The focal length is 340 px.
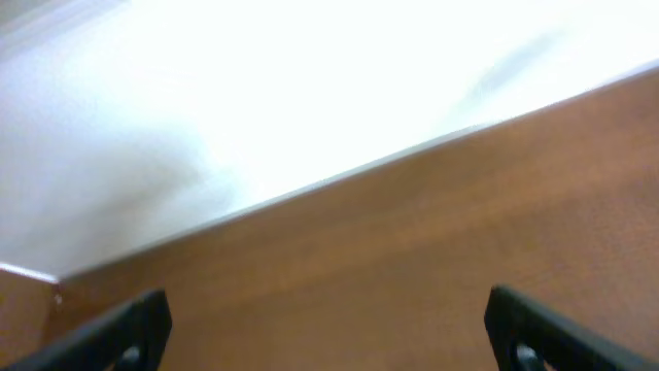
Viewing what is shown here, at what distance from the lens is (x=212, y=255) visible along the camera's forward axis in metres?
0.569

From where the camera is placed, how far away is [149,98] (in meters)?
0.374

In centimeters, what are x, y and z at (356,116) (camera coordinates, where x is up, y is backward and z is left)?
(9.5, -46.0, -3.6)

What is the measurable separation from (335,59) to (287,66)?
0.054m

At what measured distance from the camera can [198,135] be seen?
0.432 m

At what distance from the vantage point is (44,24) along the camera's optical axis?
29.4 centimetres

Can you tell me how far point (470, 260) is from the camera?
43.7cm

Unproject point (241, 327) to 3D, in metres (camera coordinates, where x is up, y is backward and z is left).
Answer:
(-0.206, -0.488, 0.131)

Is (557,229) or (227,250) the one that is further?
(227,250)

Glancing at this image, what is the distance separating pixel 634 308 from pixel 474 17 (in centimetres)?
36.5

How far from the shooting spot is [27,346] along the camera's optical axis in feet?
1.881

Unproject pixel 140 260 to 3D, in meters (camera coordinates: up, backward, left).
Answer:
(-0.136, -0.613, 0.351)

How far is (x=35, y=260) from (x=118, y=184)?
0.284 meters

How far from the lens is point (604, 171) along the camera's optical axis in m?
0.440

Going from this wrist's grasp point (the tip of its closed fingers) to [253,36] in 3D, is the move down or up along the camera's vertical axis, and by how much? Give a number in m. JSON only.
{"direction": "up", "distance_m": 0.187}

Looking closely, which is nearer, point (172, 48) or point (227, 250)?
point (172, 48)

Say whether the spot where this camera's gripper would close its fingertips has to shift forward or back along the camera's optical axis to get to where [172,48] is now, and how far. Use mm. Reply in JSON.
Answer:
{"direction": "forward", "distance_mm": 239}

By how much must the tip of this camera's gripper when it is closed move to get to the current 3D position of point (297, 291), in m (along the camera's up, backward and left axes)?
(-0.120, -0.395, 0.048)

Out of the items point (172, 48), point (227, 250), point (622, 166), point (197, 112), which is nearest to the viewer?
point (172, 48)

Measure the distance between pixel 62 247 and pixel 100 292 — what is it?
10.2 cm

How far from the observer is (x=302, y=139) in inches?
18.75

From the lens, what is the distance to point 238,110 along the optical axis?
1.353 ft

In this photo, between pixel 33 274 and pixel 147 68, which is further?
pixel 33 274

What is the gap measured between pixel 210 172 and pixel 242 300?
20.0 cm

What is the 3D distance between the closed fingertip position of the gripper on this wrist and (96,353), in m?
0.054

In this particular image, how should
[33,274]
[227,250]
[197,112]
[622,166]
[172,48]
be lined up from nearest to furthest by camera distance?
1. [172,48]
2. [197,112]
3. [622,166]
4. [227,250]
5. [33,274]

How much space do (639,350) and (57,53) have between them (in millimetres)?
654
